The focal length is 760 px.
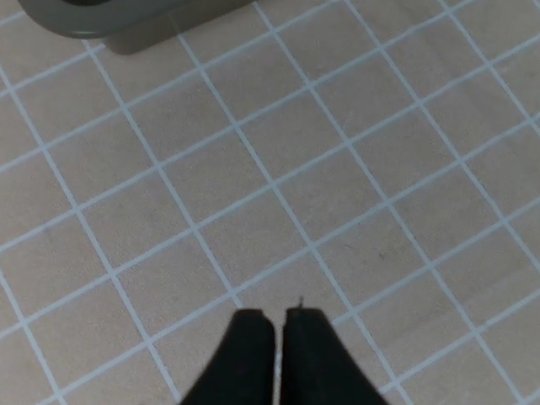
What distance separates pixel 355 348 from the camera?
38.6 centimetres

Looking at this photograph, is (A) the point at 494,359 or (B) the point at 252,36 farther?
(B) the point at 252,36

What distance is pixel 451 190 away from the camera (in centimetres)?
41.3

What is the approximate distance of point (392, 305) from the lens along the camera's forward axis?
0.394 m

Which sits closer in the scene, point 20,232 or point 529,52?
point 20,232

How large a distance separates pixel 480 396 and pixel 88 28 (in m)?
0.257

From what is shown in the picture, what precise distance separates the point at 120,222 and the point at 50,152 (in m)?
0.055

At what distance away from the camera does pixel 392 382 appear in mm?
383

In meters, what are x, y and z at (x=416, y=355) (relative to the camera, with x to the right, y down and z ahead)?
(0.074, 0.077, 0.387)

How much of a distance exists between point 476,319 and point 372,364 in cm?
5.9

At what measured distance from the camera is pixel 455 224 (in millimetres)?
408

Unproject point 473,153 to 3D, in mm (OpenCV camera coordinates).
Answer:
(112, -27, 420)

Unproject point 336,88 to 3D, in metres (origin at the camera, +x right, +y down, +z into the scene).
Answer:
(0.037, -0.064, 0.426)

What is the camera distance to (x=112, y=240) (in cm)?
39.4

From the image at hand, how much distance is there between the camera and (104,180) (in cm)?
40.3

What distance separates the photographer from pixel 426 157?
1.370ft

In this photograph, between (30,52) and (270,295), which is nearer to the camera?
(270,295)

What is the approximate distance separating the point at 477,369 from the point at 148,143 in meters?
0.207

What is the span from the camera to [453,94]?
1.408 ft

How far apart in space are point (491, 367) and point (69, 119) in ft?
0.840

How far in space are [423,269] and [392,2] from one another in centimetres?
15.9
